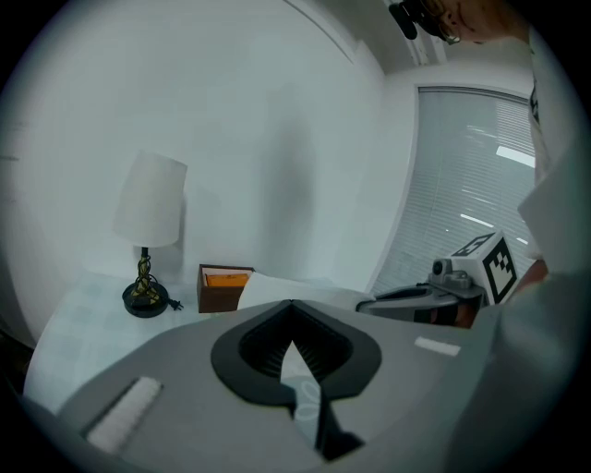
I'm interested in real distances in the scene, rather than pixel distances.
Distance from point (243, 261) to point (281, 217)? 232mm
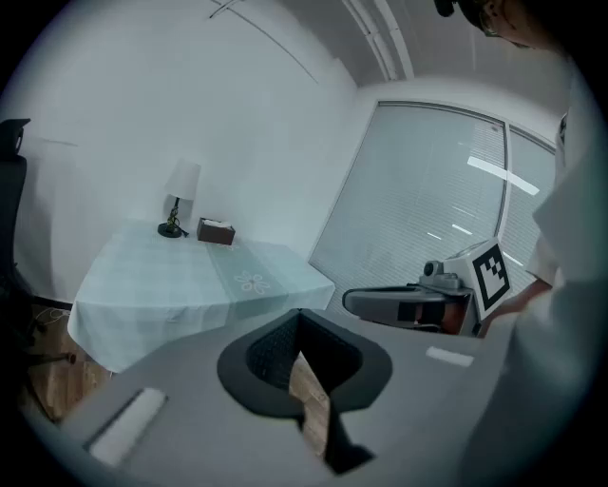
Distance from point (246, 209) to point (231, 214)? 110mm
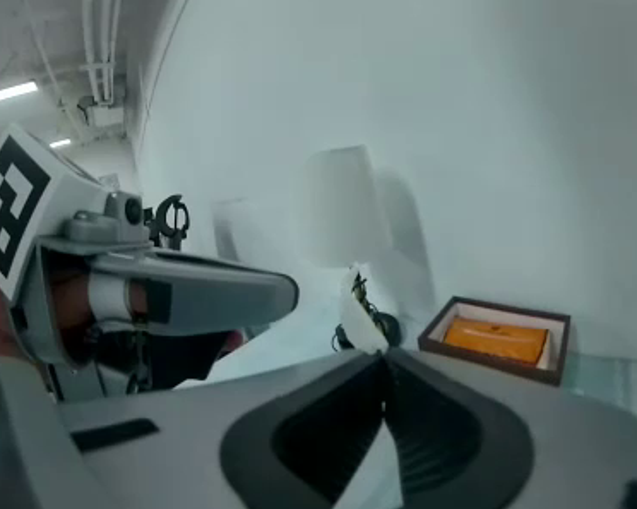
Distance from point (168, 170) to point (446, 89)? 2311mm
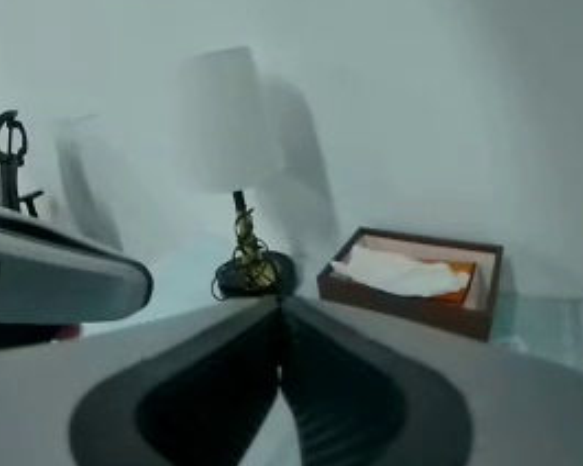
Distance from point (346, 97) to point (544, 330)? 395mm
